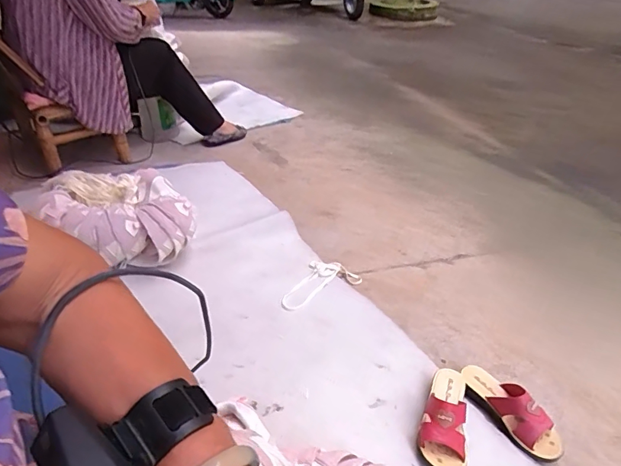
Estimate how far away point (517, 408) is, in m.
0.849
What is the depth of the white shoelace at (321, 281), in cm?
121.9
